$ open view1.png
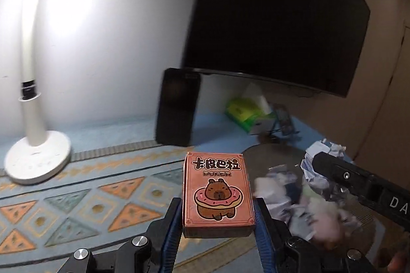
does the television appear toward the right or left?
right
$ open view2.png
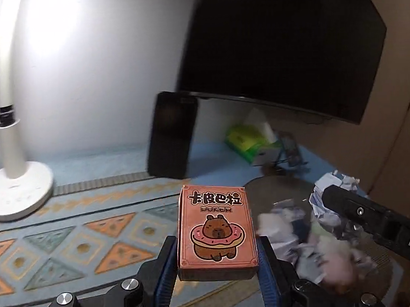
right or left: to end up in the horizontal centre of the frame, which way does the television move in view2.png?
left
